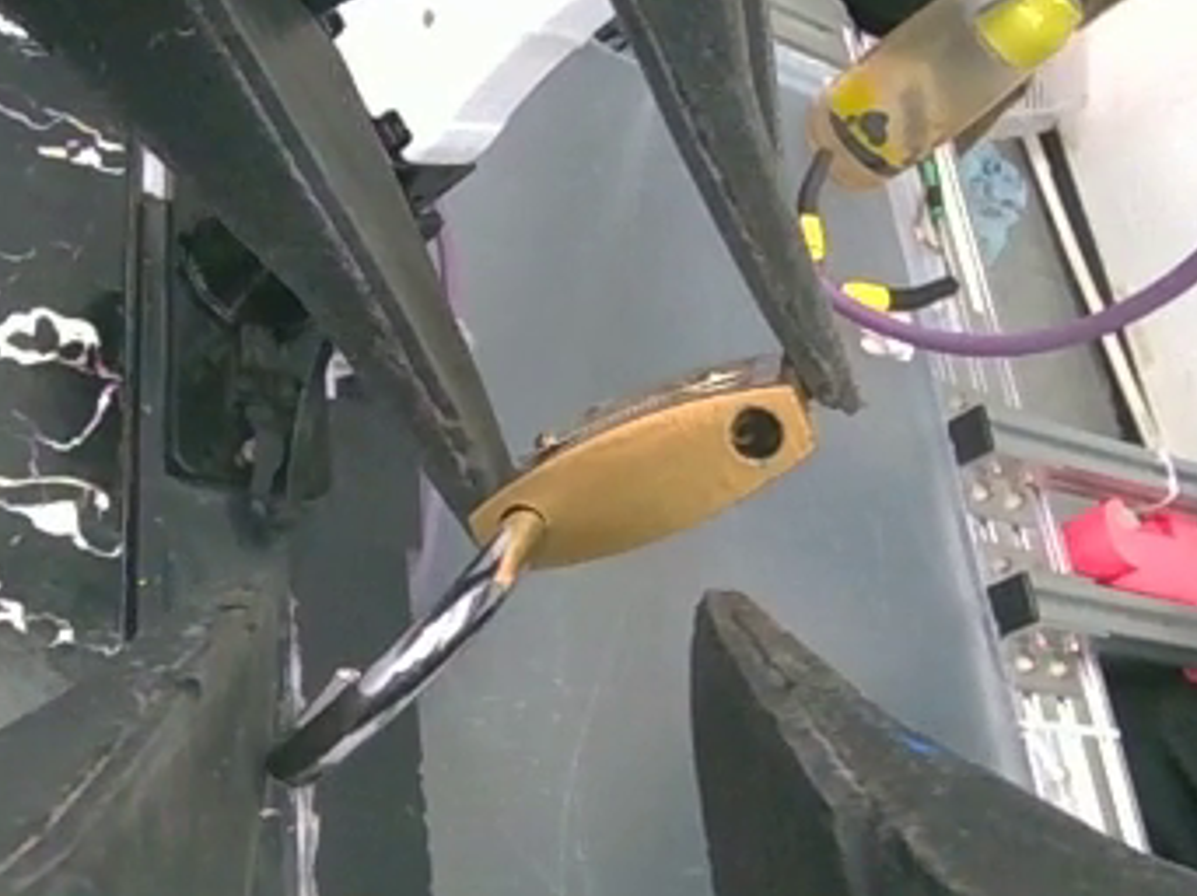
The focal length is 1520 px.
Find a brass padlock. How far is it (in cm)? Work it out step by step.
Position in the image: (684, 449)
Opposite edges: (476, 541), (808, 399)
Size in the image = √((808 − 476)² + (541 − 399)²) = 361 px
Real size ≈ 3.7 cm
Depth = focal length × real size / size in the image = 1520 × 3.7 / 361 = 15.6 cm
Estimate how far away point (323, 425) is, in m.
0.64
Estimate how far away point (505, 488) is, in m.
0.16
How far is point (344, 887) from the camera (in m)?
0.56
